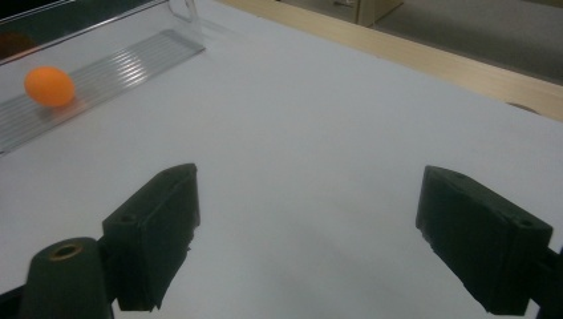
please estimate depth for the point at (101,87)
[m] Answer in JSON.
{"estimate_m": 0.329}

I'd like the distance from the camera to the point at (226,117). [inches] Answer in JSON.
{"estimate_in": 11.2}

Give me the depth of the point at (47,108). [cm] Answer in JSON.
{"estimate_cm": 31.0}

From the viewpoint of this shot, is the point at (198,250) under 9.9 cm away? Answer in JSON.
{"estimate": false}

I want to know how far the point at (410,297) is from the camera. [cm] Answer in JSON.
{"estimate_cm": 17.1}

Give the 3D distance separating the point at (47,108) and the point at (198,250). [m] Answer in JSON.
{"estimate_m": 0.255}

